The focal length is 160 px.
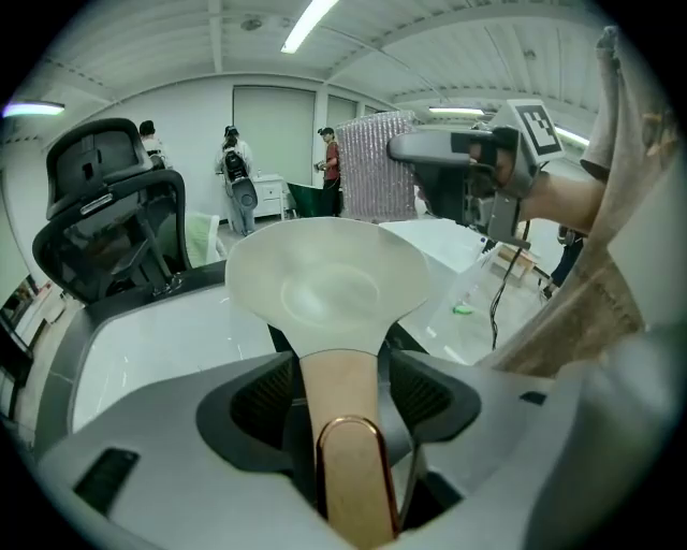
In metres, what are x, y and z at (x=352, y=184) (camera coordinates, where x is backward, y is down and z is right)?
(-0.181, -0.108, 0.012)

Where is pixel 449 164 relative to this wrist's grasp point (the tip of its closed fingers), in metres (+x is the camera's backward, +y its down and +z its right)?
(-0.005, -0.152, 0.089)

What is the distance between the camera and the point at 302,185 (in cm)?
261.2

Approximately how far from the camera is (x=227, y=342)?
0.203m

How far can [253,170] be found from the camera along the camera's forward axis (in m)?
2.498

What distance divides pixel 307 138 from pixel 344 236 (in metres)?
3.537

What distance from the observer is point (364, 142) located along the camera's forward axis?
14.8 centimetres

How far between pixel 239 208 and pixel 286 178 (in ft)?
4.147

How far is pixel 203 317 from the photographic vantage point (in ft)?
0.749

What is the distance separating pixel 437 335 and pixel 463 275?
0.533 meters

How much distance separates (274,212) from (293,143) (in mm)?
1459

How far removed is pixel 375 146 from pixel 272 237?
0.240 meters

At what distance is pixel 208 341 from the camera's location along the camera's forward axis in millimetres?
199

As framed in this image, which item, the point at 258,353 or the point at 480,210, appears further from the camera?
the point at 258,353

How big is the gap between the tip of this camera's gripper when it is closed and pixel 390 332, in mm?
146

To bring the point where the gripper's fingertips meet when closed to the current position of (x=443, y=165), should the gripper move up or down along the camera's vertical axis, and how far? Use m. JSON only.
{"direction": "up", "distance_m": 0.153}

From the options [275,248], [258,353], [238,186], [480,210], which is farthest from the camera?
[238,186]

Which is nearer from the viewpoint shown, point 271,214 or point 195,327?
point 195,327

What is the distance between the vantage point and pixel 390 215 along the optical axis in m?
0.179

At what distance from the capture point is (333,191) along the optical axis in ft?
8.528

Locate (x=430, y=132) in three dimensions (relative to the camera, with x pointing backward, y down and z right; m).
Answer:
(-0.109, -0.128, 0.081)

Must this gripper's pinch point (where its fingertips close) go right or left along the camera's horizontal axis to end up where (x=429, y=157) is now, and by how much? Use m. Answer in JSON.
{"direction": "right", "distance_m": 0.072}

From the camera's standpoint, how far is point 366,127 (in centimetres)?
13.9

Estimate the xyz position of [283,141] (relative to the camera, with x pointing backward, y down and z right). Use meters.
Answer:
(-2.465, -2.501, -1.113)

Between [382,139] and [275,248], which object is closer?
[382,139]

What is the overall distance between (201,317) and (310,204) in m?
2.907

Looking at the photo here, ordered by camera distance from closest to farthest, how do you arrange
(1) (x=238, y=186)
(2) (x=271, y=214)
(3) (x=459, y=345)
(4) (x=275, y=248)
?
1. (4) (x=275, y=248)
2. (3) (x=459, y=345)
3. (1) (x=238, y=186)
4. (2) (x=271, y=214)
